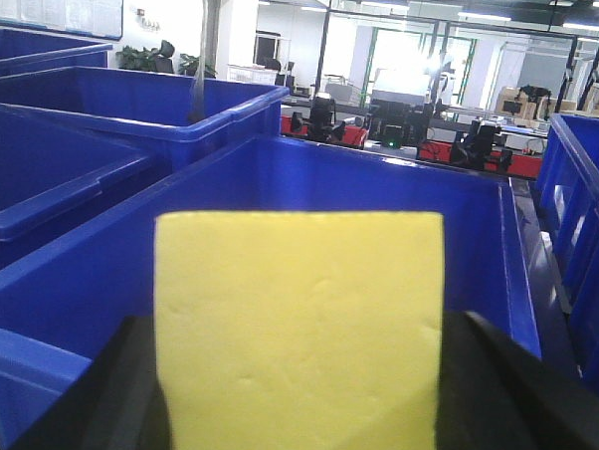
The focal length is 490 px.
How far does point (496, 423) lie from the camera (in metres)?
0.074

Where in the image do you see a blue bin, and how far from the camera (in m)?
[379,185], 0.700 m

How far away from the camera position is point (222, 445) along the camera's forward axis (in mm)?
88

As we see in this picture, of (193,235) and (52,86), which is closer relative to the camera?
(193,235)

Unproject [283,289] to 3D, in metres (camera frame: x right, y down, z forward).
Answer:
(-0.003, 0.011, 0.087)

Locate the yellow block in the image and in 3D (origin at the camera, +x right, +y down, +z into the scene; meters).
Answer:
[299, 339], at (0.000, 0.020, 0.087)

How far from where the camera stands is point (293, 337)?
0.087 meters

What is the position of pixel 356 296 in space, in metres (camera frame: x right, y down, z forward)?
(0.010, 0.013, 0.087)

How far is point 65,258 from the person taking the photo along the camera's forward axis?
1.235 ft

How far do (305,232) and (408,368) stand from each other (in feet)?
0.099

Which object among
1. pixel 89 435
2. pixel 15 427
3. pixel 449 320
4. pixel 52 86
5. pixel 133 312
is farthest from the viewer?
pixel 52 86

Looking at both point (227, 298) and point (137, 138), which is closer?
point (227, 298)

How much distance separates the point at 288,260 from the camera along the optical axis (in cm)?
8.7

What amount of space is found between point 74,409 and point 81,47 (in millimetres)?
1301

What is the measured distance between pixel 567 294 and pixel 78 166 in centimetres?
71.1

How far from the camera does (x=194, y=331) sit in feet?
0.284

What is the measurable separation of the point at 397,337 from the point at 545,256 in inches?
34.70

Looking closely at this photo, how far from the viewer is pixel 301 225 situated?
0.087 m

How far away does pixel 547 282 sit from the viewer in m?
0.779
